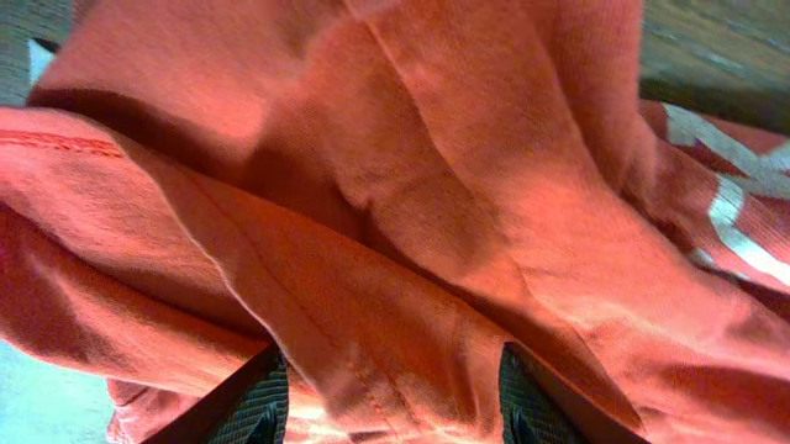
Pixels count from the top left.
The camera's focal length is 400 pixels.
The fabric seen at (x=377, y=184) is located 0.045m from the end effector's fingertips.
